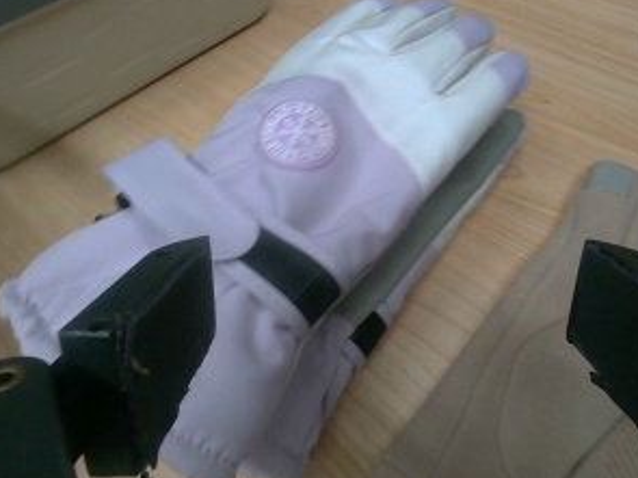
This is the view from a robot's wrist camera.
Input: how far the glove located at (310, 176) from the round stitched badge located at (297, 130)
A) 0.8 inches B) 1.8 inches C) 2.8 inches D) 1.2 inches
Output: A)
Input: How far off is the round stitched badge from whoever took this picture?
A) 6.8 inches B) 2.0 inches C) 3.6 inches
Output: A)
Input: How about the round stitched badge, does it exceed 0.52 inches across?
A) Yes B) No
Output: A)
